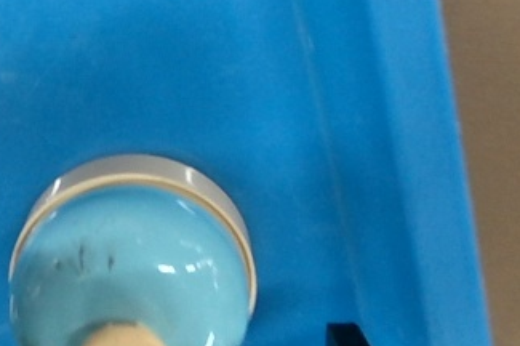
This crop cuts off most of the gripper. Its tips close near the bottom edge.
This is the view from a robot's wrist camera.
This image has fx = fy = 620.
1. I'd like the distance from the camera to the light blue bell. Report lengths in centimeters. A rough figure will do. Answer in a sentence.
That's 14 centimeters.
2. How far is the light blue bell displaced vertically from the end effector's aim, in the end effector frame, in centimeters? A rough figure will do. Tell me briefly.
A correction of 2 centimeters up.
